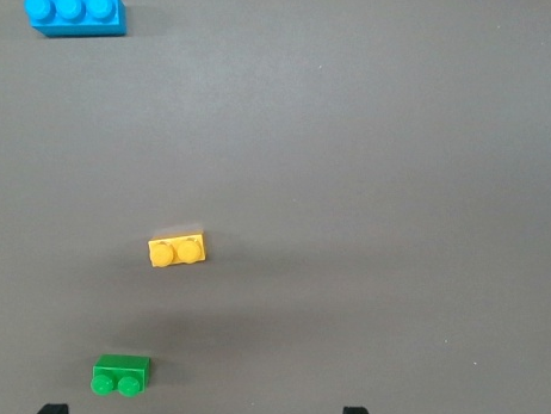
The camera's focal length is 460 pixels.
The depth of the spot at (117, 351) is 57 centimeters.
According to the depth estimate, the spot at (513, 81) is 59 centimeters from the camera.
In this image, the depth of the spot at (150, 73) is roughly 54 centimeters.
